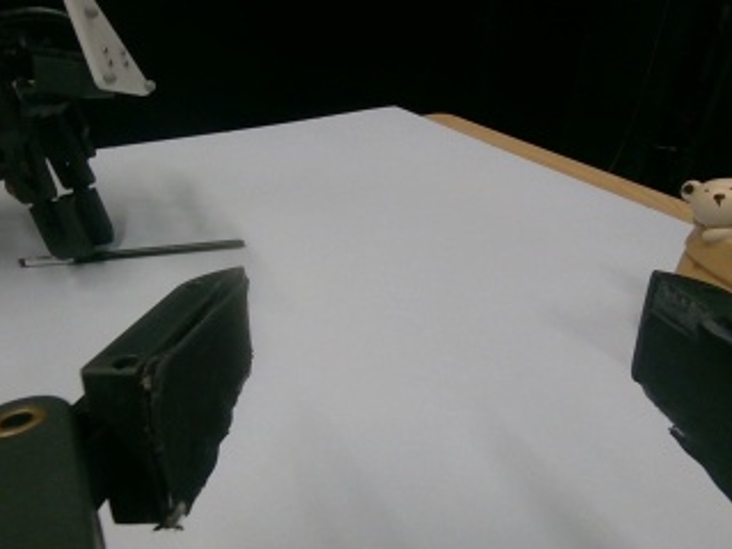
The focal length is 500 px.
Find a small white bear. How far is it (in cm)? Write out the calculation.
Location: (726, 200)
Endpoints: (725, 179), (725, 239)
Size in pixels = 239 - 179 = 60 px
Real size ~ 2.9 cm
Distance = focal length * real size / size in pixels = 500 * 2.9 / 60 = 24.2 cm
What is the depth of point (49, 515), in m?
0.048
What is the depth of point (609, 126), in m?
1.503
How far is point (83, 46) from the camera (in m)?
0.281
